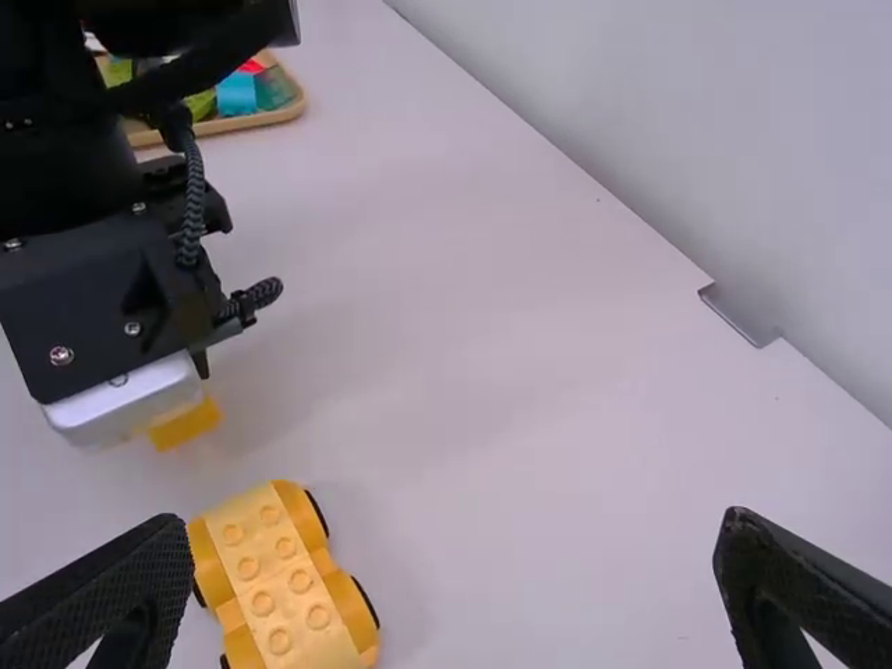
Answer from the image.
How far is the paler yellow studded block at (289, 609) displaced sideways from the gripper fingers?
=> Best guess: 64mm to the left.
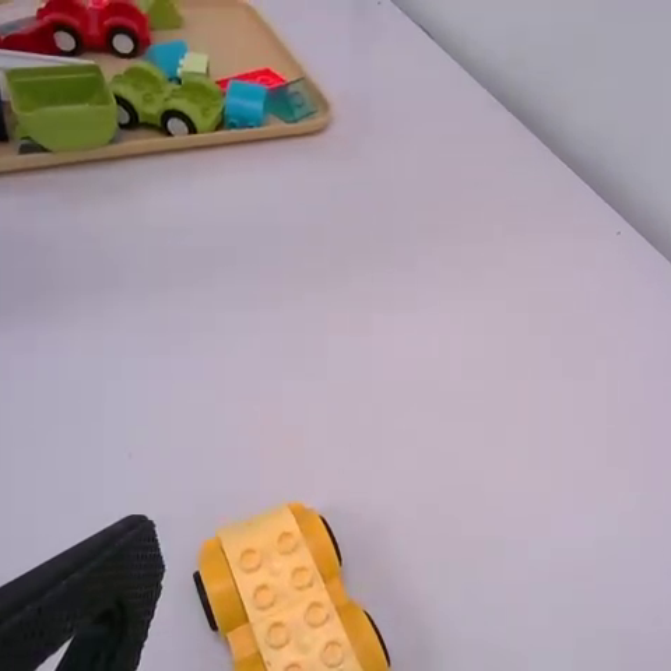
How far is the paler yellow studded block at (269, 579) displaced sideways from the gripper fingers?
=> Best guess: 62mm to the left.
